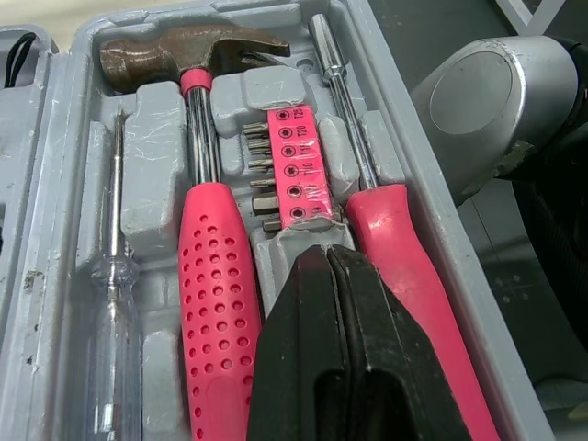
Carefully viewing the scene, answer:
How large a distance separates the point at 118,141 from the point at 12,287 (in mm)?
54

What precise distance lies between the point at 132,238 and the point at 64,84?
0.217ft

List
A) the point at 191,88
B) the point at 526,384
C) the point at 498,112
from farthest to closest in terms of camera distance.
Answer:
the point at 498,112 > the point at 191,88 > the point at 526,384

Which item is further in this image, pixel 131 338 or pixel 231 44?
pixel 231 44

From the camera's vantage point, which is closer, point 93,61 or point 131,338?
point 131,338

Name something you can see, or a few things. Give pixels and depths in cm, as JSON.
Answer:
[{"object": "hammer", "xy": [197, 57], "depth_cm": 13.5}]

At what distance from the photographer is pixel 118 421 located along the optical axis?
0.291ft

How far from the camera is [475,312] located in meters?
0.094

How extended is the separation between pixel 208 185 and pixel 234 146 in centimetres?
2.1

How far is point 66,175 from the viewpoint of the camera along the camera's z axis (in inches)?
4.32

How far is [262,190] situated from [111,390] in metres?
0.071

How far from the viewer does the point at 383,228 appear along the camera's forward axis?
105 millimetres

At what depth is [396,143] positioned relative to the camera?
12.1cm

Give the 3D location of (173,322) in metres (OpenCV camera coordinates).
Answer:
(-0.034, 0.028, 0.102)

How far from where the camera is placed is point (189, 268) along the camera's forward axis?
3.90 inches

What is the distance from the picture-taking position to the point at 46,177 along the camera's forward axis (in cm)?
11.0

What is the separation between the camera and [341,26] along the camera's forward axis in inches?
5.95

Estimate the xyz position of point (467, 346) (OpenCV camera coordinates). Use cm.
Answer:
(4.6, 3.3, 9.5)
